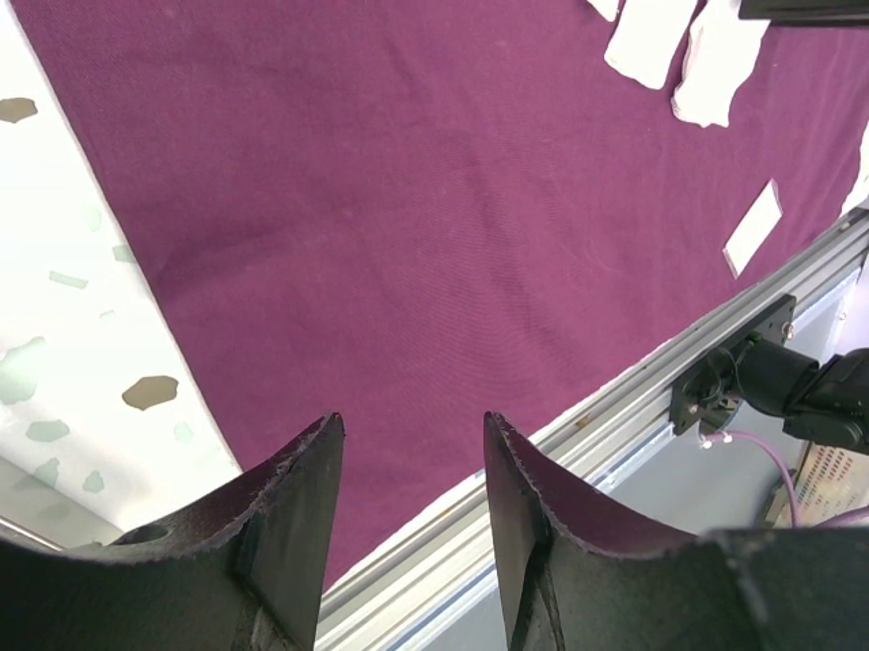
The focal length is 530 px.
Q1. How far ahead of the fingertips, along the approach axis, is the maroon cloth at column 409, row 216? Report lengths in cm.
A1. approximately 11.3 centimeters

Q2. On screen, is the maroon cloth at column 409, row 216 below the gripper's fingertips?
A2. no

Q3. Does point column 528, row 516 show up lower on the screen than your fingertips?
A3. yes

